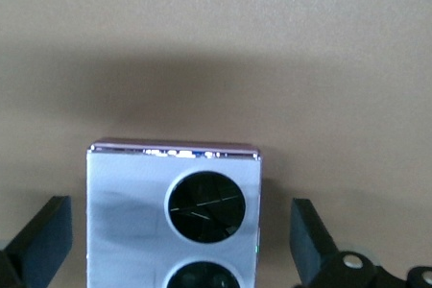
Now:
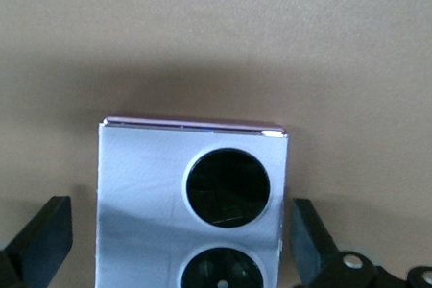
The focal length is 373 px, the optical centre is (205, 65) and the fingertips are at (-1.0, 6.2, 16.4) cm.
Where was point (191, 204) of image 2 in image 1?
[173, 222]
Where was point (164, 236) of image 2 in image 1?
[149, 251]
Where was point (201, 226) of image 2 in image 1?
[182, 242]
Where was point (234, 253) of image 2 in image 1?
[214, 267]
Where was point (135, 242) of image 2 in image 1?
[123, 257]
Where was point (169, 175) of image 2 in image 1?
[152, 196]
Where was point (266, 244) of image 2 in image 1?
[243, 257]
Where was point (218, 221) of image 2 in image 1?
[198, 237]
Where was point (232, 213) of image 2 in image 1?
[212, 229]
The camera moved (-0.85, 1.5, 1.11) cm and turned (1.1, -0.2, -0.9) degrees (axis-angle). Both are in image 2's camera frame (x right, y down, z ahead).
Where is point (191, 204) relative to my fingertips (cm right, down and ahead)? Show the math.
Match in image 1: (173, 222)
Lens distortion: small
Without the rotation = (173, 222) rotated by (-1.1, 0.2, 0.9) degrees = (172, 230)
Shift in y = 230 - 204 = 26 px
Pixels from centre = 230 - 65 = 165 px
Depth = (focal length * move down - pixels from centre * move ahead) / shift = (373 * 1.5 - 165 * 1.11) / 26 = (559.5 - 183.15) / 26 = 376.35 / 26 = 14.5 cm
Right of the camera = (x - centre x) * depth / focal length = (191 - 205) * 14.5 / 373 = -0.5 cm
Down from the camera = (y - centre y) * depth / focal length = (204 - 65) * 14.5 / 373 = 5.4 cm
From the fingertips = (right, down, depth) - fingertips = (-0.5, 5.4, 14.5) - (-1.0, 6.2, 16.4) = (0.5, -0.8, -1.9) cm
Between the fingers? yes
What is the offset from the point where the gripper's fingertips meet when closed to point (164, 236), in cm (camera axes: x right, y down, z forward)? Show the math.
Match in image 1: (149, 251)
Lens distortion: small
Without the rotation = (149, 251) rotated by (-1.1, 0.2, 0.9) degrees = (147, 259)
Shift in y = 259 - 236 = 23 px
Pixels from centre = 259 - 65 = 194 px
Depth = (focal length * move down - pixels from centre * move ahead) / shift = (373 * 1.5 - 194 * 1.11) / 23 = (559.5 - 215.34) / 23 = 344.16 / 23 = 15.0 cm
Right of the camera = (x - centre x) * depth / focal length = (164 - 205) * 15.0 / 373 = -1.6 cm
Down from the camera = (y - centre y) * depth / focal length = (236 - 65) * 15.0 / 373 = 6.9 cm
From the fingertips = (right, down, depth) - fingertips = (-1.6, 6.9, 15.0) - (-1.0, 6.2, 16.4) = (-0.6, 0.7, -1.4) cm
Between the fingers? yes
